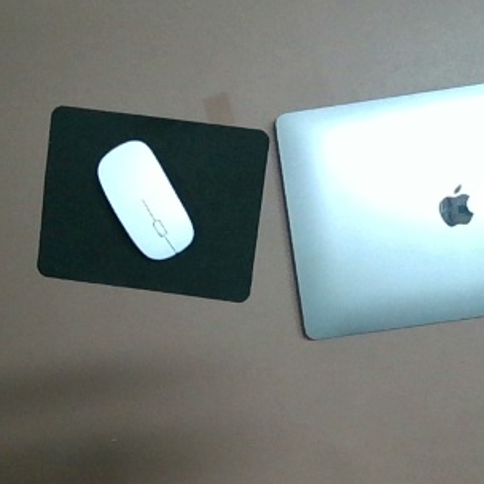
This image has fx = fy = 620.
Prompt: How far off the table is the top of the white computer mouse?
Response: 2.4 centimetres.

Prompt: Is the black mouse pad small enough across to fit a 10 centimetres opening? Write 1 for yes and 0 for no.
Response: 0

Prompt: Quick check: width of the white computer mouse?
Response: 5.5 centimetres.

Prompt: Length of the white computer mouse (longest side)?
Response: 11.1 centimetres.

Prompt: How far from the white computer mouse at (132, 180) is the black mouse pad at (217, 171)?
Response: 7.8 centimetres.

